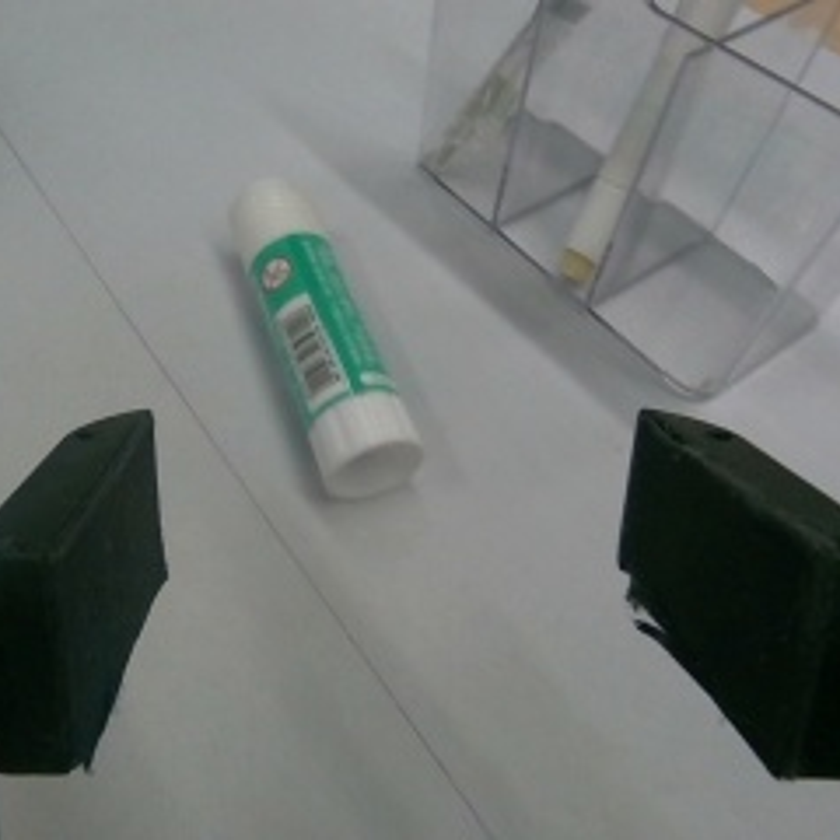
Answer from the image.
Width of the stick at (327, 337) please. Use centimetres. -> Approximately 2.1cm
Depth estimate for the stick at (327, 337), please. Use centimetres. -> Approximately 18.9cm
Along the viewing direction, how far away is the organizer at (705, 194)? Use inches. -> Approximately 6.7in
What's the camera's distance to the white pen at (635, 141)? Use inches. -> Approximately 7.1in
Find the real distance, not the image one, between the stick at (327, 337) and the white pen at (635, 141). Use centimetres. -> Approximately 8.7cm
